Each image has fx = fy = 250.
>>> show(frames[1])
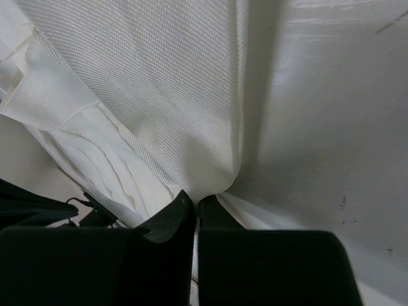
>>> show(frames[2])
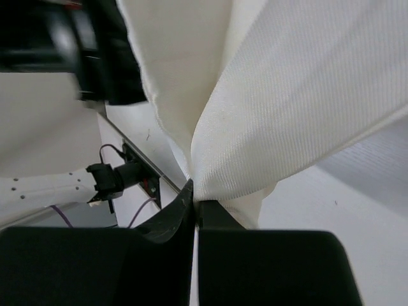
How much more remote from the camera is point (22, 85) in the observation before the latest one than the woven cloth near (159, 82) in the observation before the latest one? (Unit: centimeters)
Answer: It's 8.6 cm farther away.
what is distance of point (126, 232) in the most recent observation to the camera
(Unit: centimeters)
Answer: About 3.4 cm.
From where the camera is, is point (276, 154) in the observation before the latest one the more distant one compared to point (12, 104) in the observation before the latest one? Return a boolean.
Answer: false
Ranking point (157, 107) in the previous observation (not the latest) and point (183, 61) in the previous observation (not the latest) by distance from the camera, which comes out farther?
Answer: Point (157, 107) in the previous observation (not the latest).
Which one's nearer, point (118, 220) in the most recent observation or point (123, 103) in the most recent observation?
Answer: Looks like point (123, 103) in the most recent observation.
